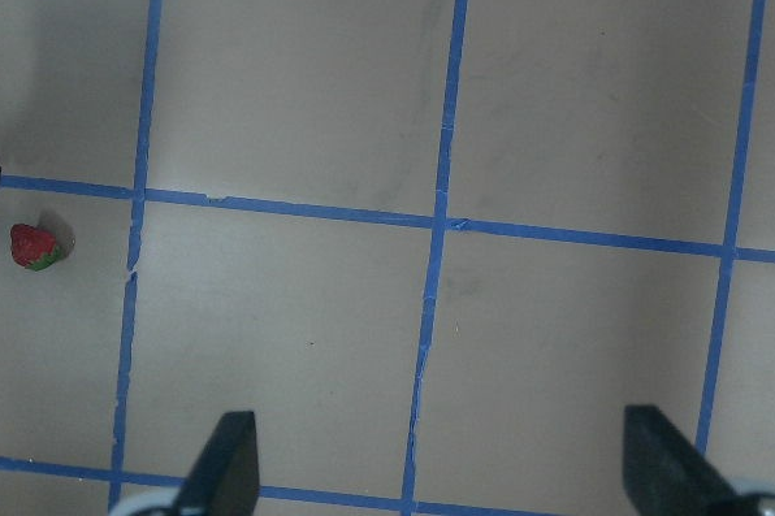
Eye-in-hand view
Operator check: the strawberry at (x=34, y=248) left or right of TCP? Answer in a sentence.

Horizontally, the strawberry at (x=34, y=248) is offset from the gripper to the left.

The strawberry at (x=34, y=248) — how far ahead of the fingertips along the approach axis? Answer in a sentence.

Depth-wise, along the approach, the strawberry at (x=34, y=248) lies in front of the fingers by 29.7 cm.

